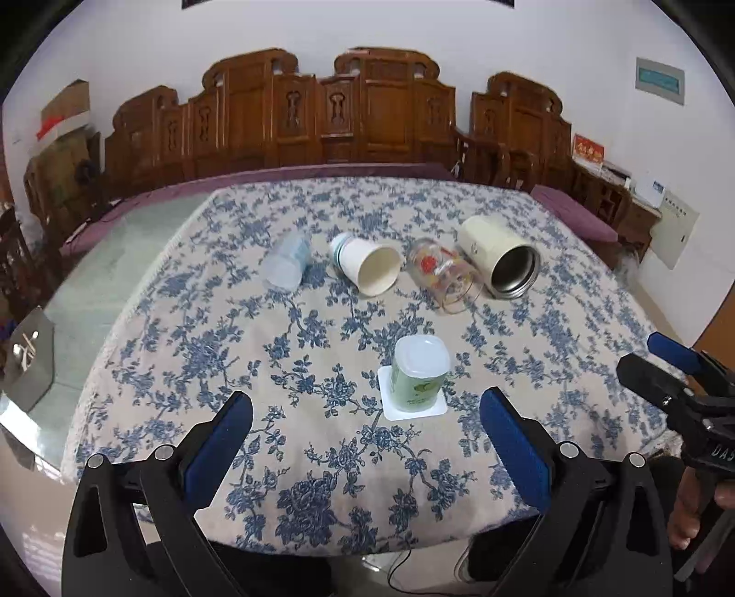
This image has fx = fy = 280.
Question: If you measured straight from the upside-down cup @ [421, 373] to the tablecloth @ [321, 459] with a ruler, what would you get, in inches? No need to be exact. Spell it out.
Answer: Five inches

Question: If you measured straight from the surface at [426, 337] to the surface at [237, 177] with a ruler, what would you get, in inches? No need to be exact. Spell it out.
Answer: Fifty-one inches

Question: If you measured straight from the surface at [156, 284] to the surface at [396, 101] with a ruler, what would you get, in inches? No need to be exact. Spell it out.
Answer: Fifty-two inches

